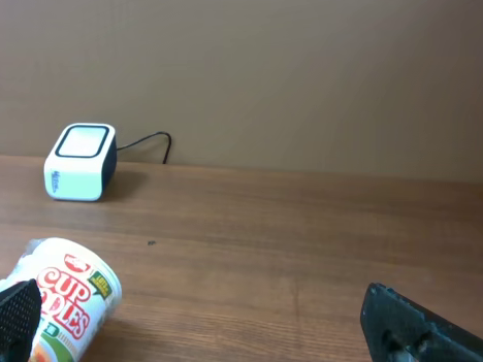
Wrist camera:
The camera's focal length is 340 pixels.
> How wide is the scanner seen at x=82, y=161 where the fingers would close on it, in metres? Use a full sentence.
In reality, the scanner seen at x=82, y=161 is 0.106m wide.
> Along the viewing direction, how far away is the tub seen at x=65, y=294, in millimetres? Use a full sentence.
The tub seen at x=65, y=294 appears at a camera distance of 241mm.
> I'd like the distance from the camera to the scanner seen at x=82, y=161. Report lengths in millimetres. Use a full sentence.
In this image, the depth of the scanner seen at x=82, y=161 is roughly 498mm.
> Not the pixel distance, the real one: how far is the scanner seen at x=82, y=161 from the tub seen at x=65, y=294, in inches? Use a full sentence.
The actual distance between the scanner seen at x=82, y=161 and the tub seen at x=65, y=294 is close to 11.4in.
